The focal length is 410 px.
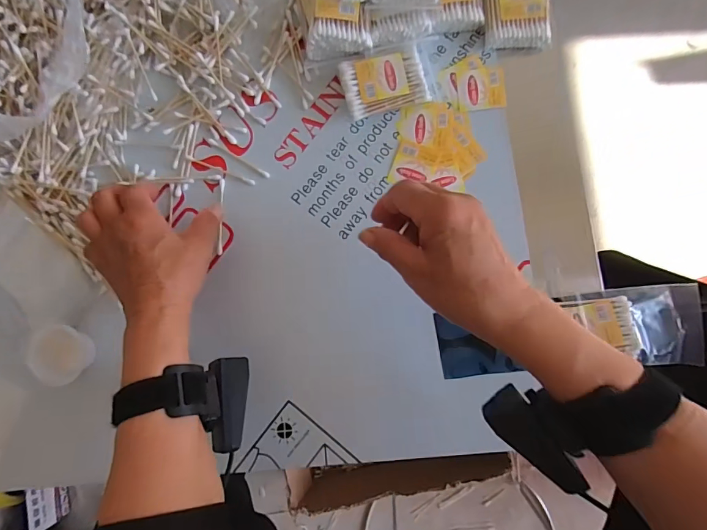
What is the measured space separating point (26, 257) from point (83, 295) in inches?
2.74

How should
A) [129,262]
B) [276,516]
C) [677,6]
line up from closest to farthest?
[129,262], [276,516], [677,6]

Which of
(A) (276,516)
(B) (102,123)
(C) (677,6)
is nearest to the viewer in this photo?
(B) (102,123)

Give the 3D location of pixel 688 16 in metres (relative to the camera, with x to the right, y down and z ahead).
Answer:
(0.717, -0.534, 0.914)

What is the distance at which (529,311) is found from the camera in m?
0.246

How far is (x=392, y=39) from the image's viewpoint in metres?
0.389

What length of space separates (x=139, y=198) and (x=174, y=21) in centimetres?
20.0

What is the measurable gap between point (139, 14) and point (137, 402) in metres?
0.366

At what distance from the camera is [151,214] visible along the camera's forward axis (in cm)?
32.1

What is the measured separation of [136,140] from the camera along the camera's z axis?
407 millimetres

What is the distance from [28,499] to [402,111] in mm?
941

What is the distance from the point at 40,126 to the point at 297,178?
0.256 m

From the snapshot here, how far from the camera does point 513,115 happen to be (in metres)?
0.386

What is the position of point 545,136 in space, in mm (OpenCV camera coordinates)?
(172, -116, 377)

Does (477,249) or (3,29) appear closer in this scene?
(477,249)

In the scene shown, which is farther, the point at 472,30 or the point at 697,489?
the point at 472,30

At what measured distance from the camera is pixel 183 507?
0.803 feet

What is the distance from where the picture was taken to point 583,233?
14.64 inches

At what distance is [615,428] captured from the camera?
0.759ft

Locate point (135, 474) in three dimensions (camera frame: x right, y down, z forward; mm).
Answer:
(-133, 128, 247)

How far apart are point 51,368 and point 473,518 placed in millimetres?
749

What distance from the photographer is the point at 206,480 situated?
0.269m
